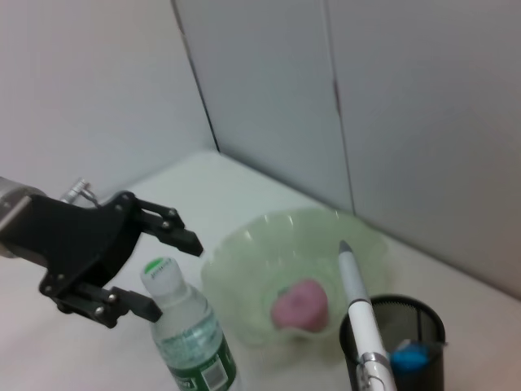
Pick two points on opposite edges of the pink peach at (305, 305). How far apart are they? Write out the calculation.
Physical size ≈ 6.1 cm
Edge pixels: (272, 305), (328, 305)
Apparent size = 328 - 272 = 56 px
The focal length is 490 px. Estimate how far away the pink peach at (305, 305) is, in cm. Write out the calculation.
Depth = focal length × physical size / apparent size = 490 × 6.1 / 56 = 53.4 cm
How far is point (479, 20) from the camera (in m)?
0.406
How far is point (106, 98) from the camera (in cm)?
85.5
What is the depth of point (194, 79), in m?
0.930
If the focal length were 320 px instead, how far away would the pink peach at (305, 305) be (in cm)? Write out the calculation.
Depth = focal length × physical size / apparent size = 320 × 6.1 / 56 = 34.9 cm
